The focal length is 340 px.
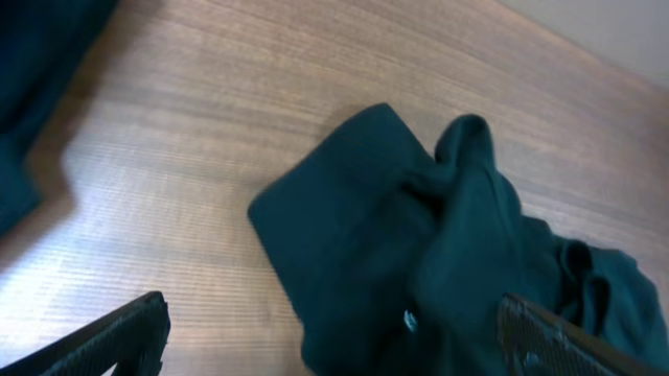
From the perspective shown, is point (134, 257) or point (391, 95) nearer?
point (134, 257)

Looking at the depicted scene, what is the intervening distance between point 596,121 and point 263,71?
42.4 centimetres

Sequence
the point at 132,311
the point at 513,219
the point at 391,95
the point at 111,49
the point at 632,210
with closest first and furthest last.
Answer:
1. the point at 132,311
2. the point at 111,49
3. the point at 513,219
4. the point at 391,95
5. the point at 632,210

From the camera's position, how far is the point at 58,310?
0.565ft

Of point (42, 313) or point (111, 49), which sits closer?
point (42, 313)

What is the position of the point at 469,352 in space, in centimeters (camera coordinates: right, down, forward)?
(7.9, 9.7, 19.8)

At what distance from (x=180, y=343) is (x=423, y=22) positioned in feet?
1.12

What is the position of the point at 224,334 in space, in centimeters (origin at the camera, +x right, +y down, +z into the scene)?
(-6.6, 8.7, 20.1)

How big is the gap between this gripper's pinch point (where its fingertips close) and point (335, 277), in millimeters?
121

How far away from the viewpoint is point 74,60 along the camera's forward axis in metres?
0.18

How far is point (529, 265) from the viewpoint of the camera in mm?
299

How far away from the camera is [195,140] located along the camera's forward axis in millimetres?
221

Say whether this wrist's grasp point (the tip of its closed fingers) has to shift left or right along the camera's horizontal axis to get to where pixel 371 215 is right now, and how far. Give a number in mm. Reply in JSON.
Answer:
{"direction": "right", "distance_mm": 25}

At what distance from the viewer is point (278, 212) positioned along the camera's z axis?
22.0 cm

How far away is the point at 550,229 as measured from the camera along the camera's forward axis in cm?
31.5

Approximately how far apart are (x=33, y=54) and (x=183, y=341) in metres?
0.16

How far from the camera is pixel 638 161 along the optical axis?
0.45m

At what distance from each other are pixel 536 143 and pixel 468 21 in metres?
0.15

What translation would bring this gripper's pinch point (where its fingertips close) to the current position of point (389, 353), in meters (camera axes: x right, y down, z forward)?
(0.033, 0.065, 0.107)

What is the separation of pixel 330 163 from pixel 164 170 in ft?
0.35

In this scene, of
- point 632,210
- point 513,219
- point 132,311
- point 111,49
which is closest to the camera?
point 132,311

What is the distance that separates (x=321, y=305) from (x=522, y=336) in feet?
0.47

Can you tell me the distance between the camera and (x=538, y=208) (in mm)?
343

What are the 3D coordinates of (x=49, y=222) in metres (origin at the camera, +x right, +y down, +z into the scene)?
(-0.153, 0.018, 0.179)

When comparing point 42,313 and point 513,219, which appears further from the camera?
point 513,219

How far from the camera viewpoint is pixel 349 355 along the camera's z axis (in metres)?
0.20

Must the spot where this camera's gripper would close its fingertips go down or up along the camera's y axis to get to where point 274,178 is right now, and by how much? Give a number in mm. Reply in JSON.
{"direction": "up", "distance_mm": 41}
